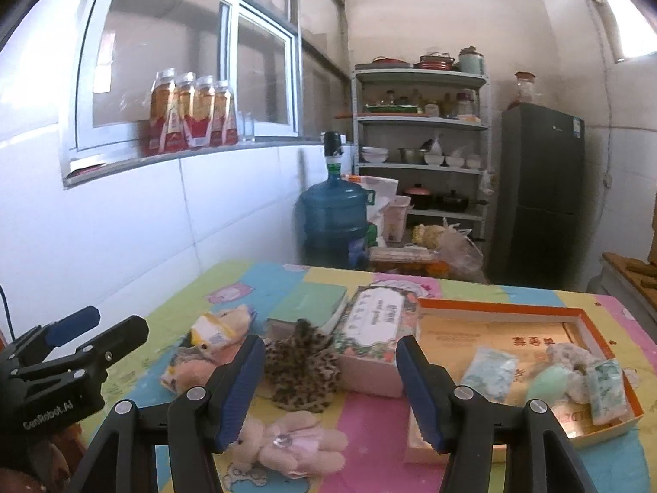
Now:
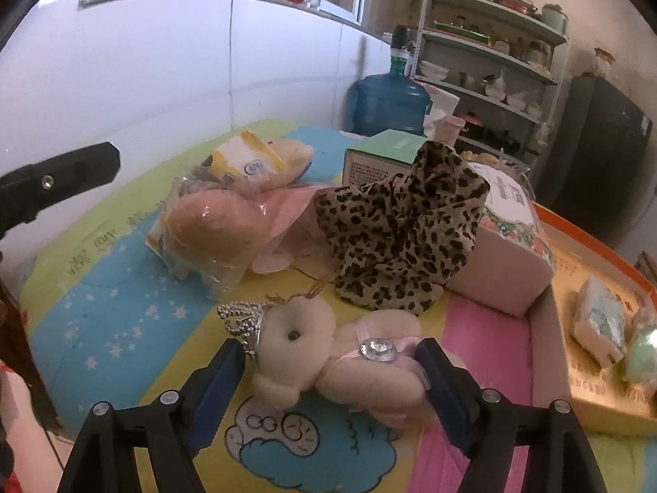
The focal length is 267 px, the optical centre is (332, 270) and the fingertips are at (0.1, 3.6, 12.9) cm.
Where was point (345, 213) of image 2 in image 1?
[270, 360]
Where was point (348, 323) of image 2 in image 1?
[271, 425]
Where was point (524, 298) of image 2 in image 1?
[396, 387]
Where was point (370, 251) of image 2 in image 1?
[289, 379]
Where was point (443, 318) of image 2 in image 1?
[340, 409]
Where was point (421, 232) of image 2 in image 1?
[308, 368]
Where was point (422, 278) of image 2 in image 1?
[317, 391]
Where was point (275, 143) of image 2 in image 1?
[226, 315]
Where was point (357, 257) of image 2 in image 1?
[281, 383]
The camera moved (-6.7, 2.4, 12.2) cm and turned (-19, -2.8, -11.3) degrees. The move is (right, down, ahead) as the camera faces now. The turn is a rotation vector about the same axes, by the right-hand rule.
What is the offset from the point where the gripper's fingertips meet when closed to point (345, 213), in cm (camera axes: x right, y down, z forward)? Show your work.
Same point in image 1: (270, 360)
Lens distortion: too large to triangulate
Depth ≈ 15.4 cm
Right of the camera = (x - centre x) · depth / focal length = (345 - 332) · 15.4 / 267 = 0.7 cm
Down from the camera = (y - centre y) · depth / focal length = (213 - 270) · 15.4 / 267 = -3.3 cm
From the fingertips = (right, down, depth) - fingertips = (0.7, -3.3, 15.4) - (0.1, 3.6, 12.9) = (0.6, -6.9, 2.5) cm
Between the fingers? no
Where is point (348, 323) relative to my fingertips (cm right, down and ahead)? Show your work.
Same point in image 1: (271, 425)
Lens distortion: too large to triangulate
Depth ≈ 14.6 cm
Right of the camera = (x - centre x) · depth / focal length = (348 - 332) · 14.6 / 267 = 0.9 cm
Down from the camera = (y - centre y) · depth / focal length = (323 - 270) · 14.6 / 267 = 2.9 cm
From the fingertips = (right, down, depth) - fingertips = (0.9, 2.9, 14.6) - (0.1, 3.6, 12.9) = (0.8, -0.7, 1.7) cm
Between the fingers? no
